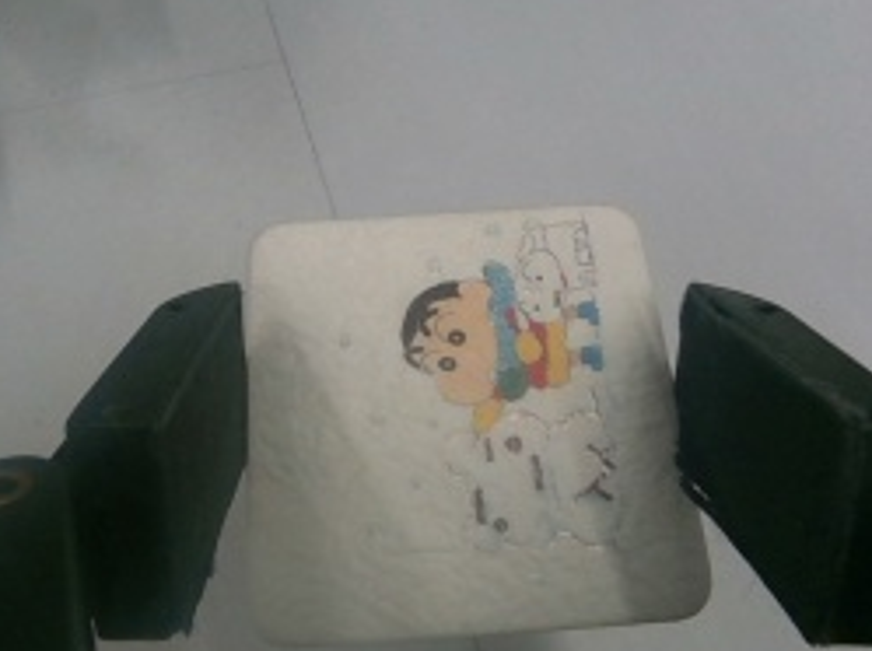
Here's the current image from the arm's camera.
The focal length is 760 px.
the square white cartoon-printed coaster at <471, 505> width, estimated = 49 millimeters
